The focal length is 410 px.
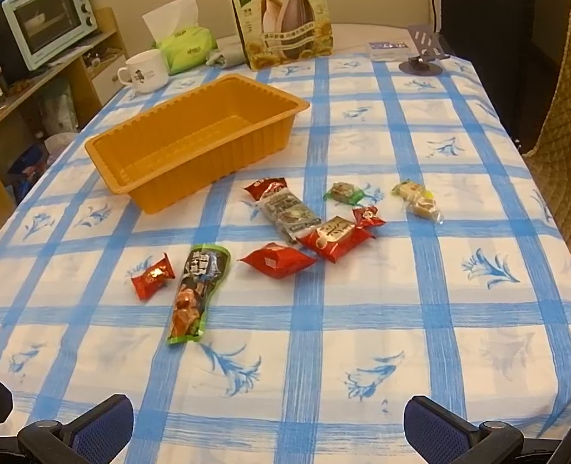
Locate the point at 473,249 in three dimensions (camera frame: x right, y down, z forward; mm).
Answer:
(193, 12, 396)

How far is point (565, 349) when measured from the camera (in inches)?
11.61

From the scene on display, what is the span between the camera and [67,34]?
130.7 centimetres

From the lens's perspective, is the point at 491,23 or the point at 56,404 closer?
the point at 56,404

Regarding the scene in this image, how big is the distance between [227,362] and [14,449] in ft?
0.916

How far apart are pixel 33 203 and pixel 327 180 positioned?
1.571ft

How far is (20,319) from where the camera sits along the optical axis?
1.350 feet

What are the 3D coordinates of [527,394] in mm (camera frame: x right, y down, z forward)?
(197, 122, 274)

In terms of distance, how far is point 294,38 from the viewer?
0.814m

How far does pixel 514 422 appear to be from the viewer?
0.265 metres

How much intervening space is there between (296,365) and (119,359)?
0.547ft

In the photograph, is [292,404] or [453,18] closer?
[292,404]

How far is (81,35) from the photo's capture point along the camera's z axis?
137.4 centimetres

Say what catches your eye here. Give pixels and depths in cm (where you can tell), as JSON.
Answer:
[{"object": "grey bar", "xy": [289, 209], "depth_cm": 44.2}, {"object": "empty orange tray", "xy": [197, 136]}, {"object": "red pillow pack", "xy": [278, 260], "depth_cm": 37.6}]

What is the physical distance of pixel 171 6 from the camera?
86.1 centimetres

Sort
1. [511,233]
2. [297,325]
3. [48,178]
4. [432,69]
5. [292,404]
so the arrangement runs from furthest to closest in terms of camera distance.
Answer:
[432,69]
[48,178]
[511,233]
[297,325]
[292,404]

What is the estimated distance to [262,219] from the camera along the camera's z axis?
469 mm

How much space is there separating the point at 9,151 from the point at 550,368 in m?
1.759
